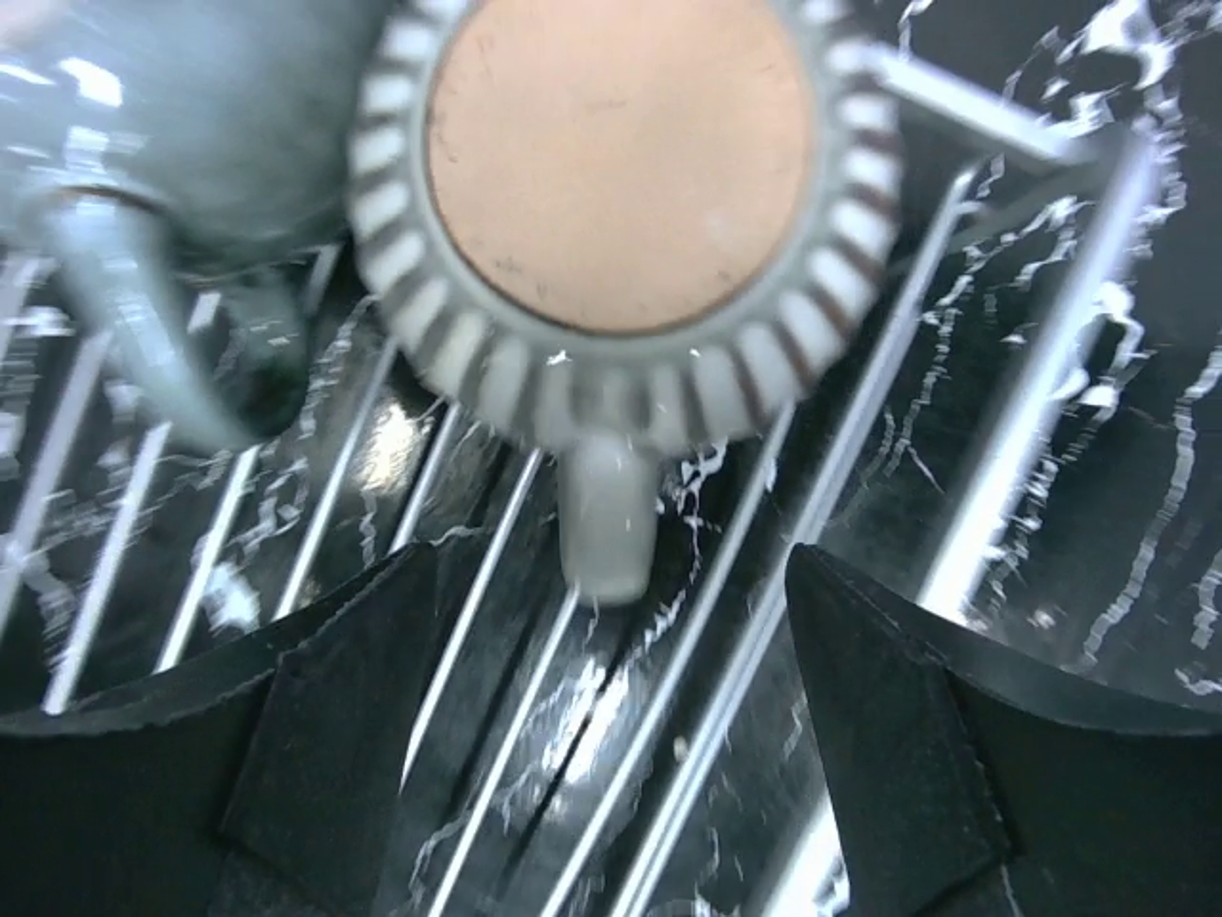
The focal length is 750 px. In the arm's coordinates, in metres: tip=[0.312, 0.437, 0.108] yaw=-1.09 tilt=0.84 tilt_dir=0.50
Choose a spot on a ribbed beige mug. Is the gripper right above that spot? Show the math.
Ribbed beige mug: at (621, 211)
Spot straight below the gripper: (609, 564)
Error right in the image ≈ 0.005 m
Error up in the image ≈ 0.059 m
Image right, in the arm's axes = (cos(yaw), sin(yaw)) = (cos(-1.09), sin(-1.09)) = (0.462, -0.887)
Image up, in the arm's axes = (-sin(yaw), cos(yaw)) = (0.887, 0.462)
Move = error right × image right + error up × image up = 0.005 × (0.462, -0.887) + 0.059 × (0.887, 0.462) = (0.055, 0.023) m
New position = tip + move = (0.312, 0.437) + (0.055, 0.023) = (0.367, 0.460) m
Length of the move = √(0.055² + 0.023²) = 0.060 m
Lined up (within 0.02 m)? 0.060 ≥ 0.02, so no
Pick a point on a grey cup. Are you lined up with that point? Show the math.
Grey cup: at (176, 128)
Spot straight below the gripper: (609, 564)
Error right in the image ≈ -0.066 m
Error up in the image ≈ 0.074 m
Image right, in the arm's axes = (cos(yaw), sin(yaw)) = (cos(-1.09), sin(-1.09)) = (0.462, -0.887)
Image up, in the arm's axes = (-sin(yaw), cos(yaw)) = (0.887, 0.462)
Move = error right × image right + error up × image up = -0.066 × (0.462, -0.887) + 0.074 × (0.887, 0.462) = (0.035, 0.093) m
New position = tip + move = (0.312, 0.437) + (0.035, 0.093) = (0.347, 0.530) m
Length of the move = √(0.035² + 0.093²) = 0.099 m
Lined up (within 0.02 m)? 0.099 ≥ 0.02, so no
